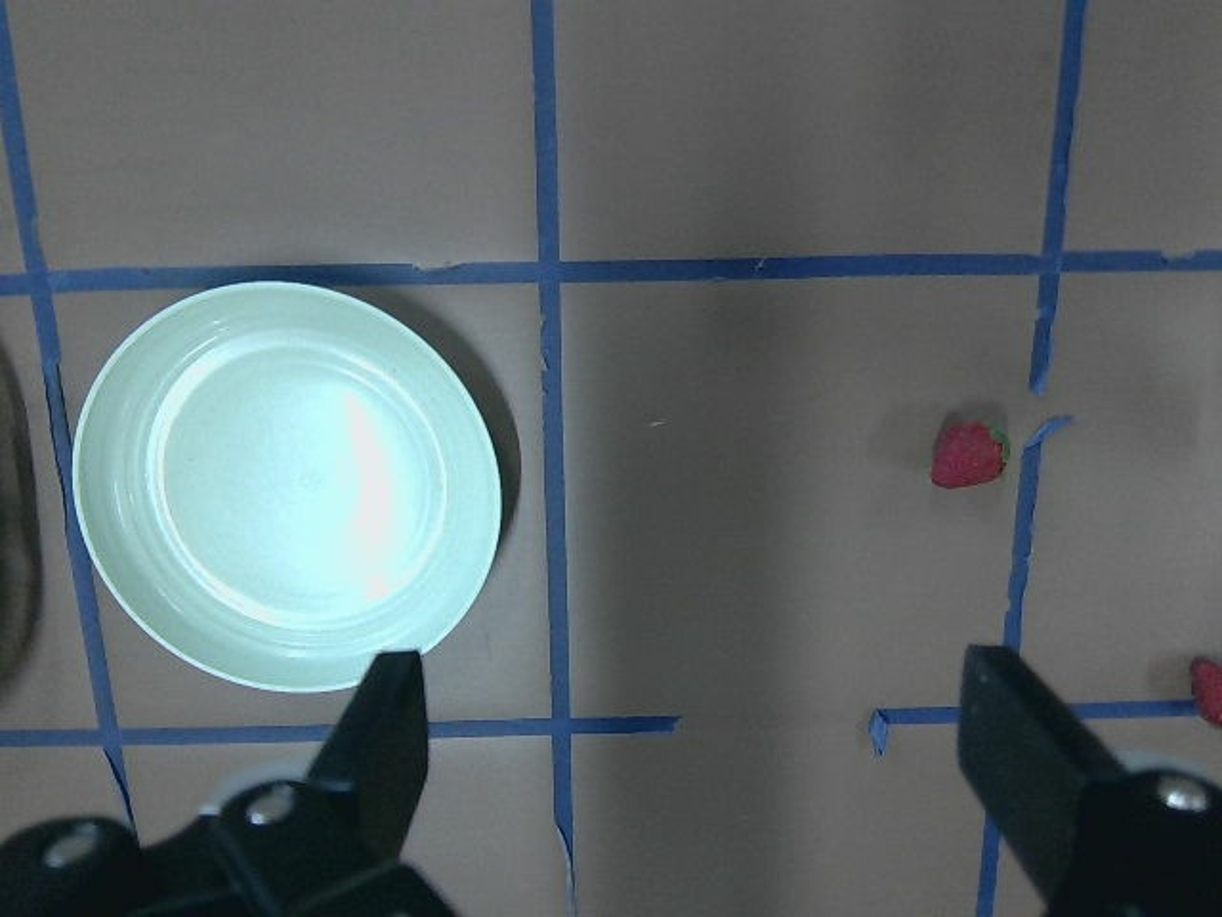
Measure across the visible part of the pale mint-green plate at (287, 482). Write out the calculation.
Physical size ≈ 19.8 cm
Edge pixels: (98, 570), (470, 398)
Size in the image = √((470 − 98)² + (570 − 398)²) = 410 px
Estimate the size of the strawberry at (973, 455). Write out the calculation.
Physical size ≈ 3.4 cm
Edge pixels: (934, 455), (1009, 455)
Size in the image = 1009 − 934 = 75 px
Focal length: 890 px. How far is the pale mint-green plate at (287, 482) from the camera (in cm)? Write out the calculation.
Distance from the camera = focal length × physical size ÷ size in the image = 890 × 19.8 ÷ 410 = 43.0 cm
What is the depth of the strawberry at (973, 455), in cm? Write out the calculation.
Distance from the camera = focal length × physical size ÷ size in the image = 890 × 3.4 ÷ 75 = 40.3 cm
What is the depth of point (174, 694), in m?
0.47
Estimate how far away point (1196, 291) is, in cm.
43.6
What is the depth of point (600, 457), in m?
0.45
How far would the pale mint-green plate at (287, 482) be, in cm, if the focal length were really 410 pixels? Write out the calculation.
Distance from the camera = focal length × physical size ÷ size in the image = 410 × 19.8 ÷ 410 = 19.8 cm
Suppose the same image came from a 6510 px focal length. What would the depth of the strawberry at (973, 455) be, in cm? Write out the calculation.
Distance from the camera = focal length × physical size ÷ size in the image = 6510 × 3.4 ÷ 75 = 295.1 cm
